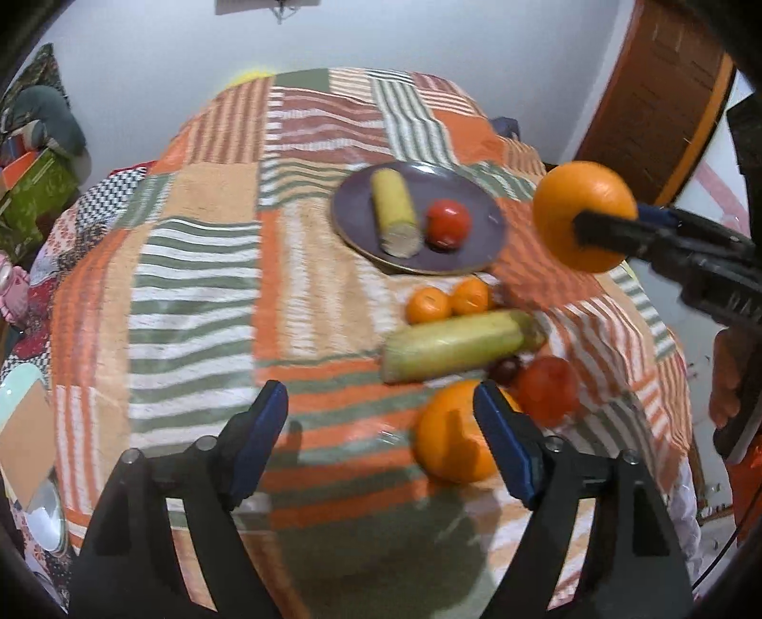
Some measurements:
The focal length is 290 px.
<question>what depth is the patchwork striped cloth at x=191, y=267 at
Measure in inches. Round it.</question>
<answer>9 inches.</answer>
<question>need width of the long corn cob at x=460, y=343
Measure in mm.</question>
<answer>39 millimetres.</answer>
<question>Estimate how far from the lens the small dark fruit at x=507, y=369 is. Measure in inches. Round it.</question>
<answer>8 inches.</answer>
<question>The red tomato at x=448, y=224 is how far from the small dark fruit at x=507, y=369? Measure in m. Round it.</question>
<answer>0.14 metres.</answer>
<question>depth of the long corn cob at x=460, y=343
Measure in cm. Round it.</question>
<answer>18 centimetres.</answer>
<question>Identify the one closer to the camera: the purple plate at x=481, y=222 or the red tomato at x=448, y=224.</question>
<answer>The red tomato.</answer>
